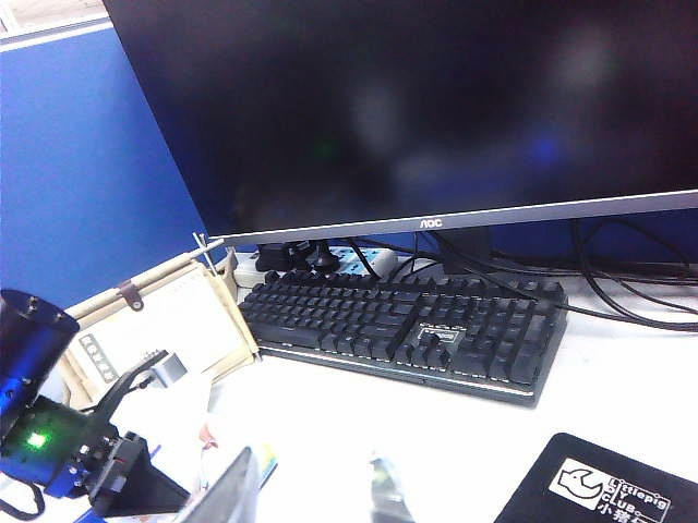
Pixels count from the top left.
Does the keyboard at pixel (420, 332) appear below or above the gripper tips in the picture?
above
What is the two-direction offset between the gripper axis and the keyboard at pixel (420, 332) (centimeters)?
right: 7.1cm, down: 25.9cm
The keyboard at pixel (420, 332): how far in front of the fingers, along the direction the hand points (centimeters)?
34.7cm
